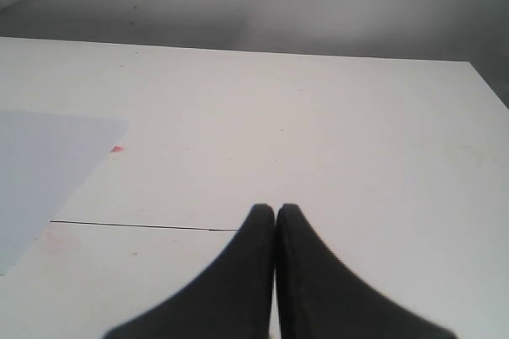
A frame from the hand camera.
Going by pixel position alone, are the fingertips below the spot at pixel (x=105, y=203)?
Yes.
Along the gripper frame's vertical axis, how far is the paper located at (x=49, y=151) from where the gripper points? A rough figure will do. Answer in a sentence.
Move the gripper 9 centimeters down.
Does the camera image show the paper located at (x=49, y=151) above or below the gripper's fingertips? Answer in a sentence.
The paper located at (x=49, y=151) appears above the gripper's fingertips in the camera image.
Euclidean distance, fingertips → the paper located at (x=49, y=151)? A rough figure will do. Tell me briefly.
About 39 centimeters straight-line.
